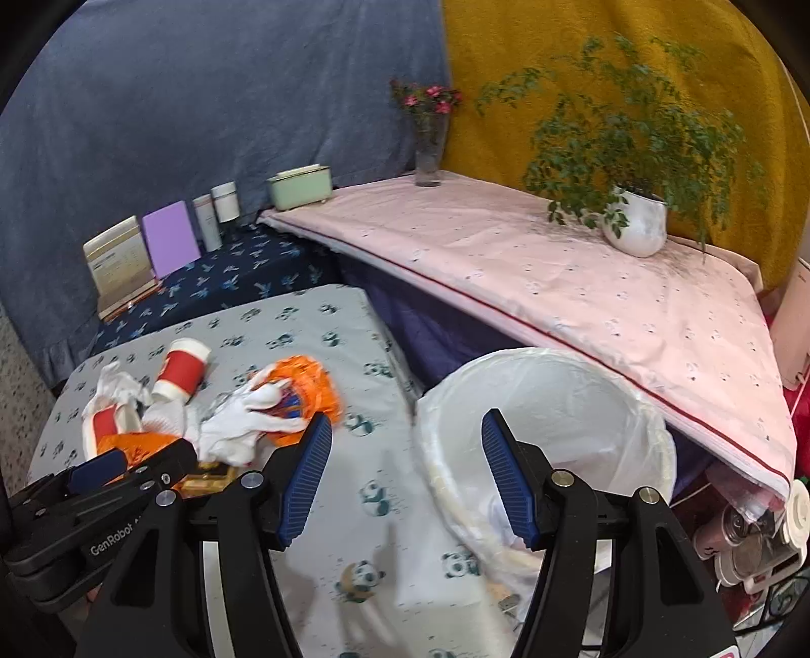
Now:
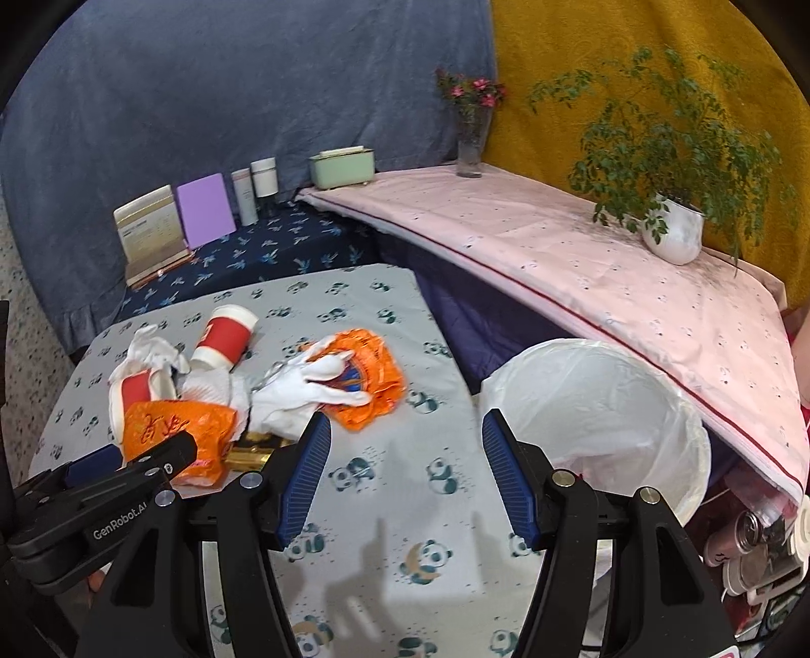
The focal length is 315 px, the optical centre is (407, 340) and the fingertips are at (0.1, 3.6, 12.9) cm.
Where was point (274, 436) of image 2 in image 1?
[222, 463]
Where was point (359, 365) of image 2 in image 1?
[299, 391]
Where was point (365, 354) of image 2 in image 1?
[305, 380]
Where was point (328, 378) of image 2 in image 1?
[268, 407]
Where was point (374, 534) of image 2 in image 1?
[312, 554]
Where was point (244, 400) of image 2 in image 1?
[195, 430]
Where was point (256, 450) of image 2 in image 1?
[208, 477]
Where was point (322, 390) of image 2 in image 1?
[261, 419]
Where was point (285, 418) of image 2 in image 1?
[228, 446]
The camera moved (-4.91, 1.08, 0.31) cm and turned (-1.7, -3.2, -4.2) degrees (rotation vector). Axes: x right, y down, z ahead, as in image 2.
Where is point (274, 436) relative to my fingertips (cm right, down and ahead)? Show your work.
Same point in image 1: (222, 463)
Lens distortion: too large to triangulate
Estimated depth ≈ 24.9 cm
Right of the camera ≈ -11.6 cm
Down from the camera ≈ 8.3 cm
Offset = (right, down, depth) - fingertips = (-11.6, 8.3, 24.9) - (0.1, 3.6, 12.9) = (-11.7, 4.7, 12.0) cm
Between the fingers? no
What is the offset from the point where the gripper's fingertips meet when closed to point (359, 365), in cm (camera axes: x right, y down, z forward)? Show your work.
Same point in image 1: (299, 391)
Lens distortion: too large to triangulate
Estimated depth ≈ 31.4 cm
Right of the camera = (x - centre x) * depth / focal length = (359 - 407) * 31.4 / 315 = -4.8 cm
Down from the camera = (y - centre y) * depth / focal length = (365 - 340) * 31.4 / 315 = 2.5 cm
Offset = (right, down, depth) - fingertips = (-4.8, 2.5, 31.4) - (0.1, 3.6, 12.9) = (-4.9, -1.1, 18.5) cm
Between the fingers? no
